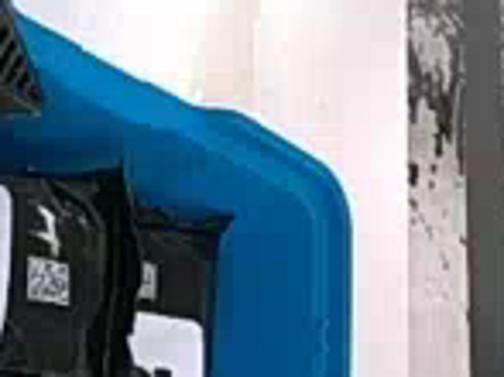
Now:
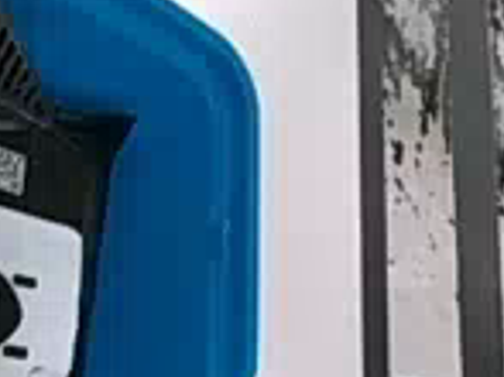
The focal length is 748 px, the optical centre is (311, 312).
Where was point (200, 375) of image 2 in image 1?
out of view
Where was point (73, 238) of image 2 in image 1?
[195, 330]
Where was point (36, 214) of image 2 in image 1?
[166, 313]
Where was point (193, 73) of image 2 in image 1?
[300, 196]
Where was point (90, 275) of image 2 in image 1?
[209, 359]
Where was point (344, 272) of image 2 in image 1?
[395, 332]
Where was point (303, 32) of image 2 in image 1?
[363, 117]
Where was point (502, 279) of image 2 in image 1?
out of view
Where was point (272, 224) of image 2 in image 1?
hidden
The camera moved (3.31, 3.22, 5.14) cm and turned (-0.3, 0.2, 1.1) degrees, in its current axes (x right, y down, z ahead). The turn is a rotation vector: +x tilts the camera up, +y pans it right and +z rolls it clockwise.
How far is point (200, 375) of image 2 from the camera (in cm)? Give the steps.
Match in image 1: out of view, so can't triangulate
Depth by eye: about 24.3 cm
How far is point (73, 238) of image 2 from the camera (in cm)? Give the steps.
Match in image 1: (195, 330)
Lens distortion: small
Without the rotation = (195, 330) rotated by (0.3, -0.2, -1.1) degrees = (193, 328)
Parallax in x = 193 - 73 = 120 px
Pixels from centre = 193 - 311 = -118 px
Depth = (focal length * move right - pixels from centre * move ahead) / parallax = (748 * 3.31 - (-118) * 5.14) / 120 = (2475.88 - (-606.52)) / 120 = 3082.4 / 120 = 25.7 cm
